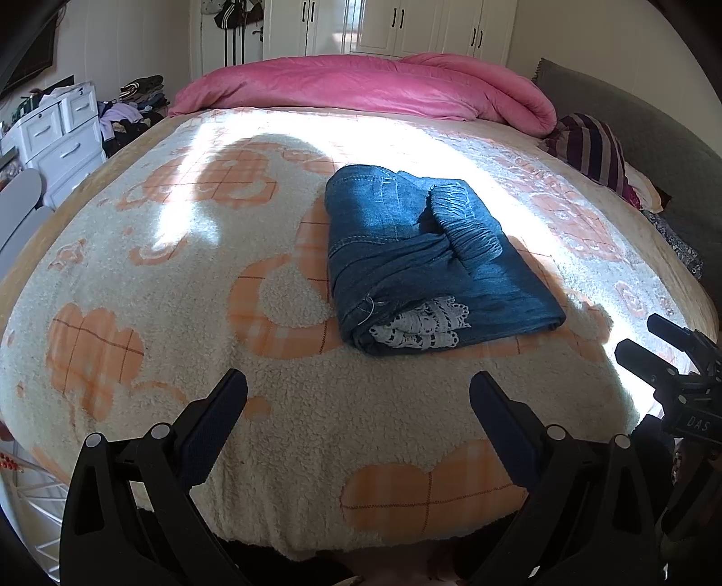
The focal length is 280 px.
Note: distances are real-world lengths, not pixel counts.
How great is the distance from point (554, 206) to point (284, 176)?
45.7 centimetres

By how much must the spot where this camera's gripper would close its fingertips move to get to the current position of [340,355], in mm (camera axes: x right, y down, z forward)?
(-11, 3, 44)

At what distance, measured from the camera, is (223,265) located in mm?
213

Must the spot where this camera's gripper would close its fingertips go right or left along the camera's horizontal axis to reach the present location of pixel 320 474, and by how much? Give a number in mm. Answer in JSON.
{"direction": "left", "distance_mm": 21}

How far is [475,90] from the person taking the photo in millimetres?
823

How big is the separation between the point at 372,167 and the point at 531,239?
0.22m

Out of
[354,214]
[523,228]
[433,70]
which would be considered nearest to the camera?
[354,214]

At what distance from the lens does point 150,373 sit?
142 millimetres

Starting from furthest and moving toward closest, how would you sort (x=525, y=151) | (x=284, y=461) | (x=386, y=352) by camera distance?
1. (x=525, y=151)
2. (x=386, y=352)
3. (x=284, y=461)

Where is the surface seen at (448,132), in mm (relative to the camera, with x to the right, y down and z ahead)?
(234, -427, 601)

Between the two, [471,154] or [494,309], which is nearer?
[494,309]

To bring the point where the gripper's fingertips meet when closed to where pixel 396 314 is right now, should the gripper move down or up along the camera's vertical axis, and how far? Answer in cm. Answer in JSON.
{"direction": "up", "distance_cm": 2.4}

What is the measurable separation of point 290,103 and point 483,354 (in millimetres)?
833

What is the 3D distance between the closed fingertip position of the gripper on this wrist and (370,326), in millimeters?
36

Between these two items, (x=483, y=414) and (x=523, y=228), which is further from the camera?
(x=523, y=228)

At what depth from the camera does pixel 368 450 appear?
0.14 metres

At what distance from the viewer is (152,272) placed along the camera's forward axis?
0.20 metres

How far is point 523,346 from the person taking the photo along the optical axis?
0.626ft

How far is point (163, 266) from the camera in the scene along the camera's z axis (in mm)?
205

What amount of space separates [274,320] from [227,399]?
9.9cm

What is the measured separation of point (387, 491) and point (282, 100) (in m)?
0.90

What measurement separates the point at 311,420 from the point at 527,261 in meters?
0.27

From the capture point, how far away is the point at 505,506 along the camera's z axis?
126 mm

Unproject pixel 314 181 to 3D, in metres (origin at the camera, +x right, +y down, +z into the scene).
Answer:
(-0.055, -0.145, 0.324)

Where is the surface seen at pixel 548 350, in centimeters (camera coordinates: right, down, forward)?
(16.0, 4.5, 18.9)

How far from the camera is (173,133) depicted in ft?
1.61
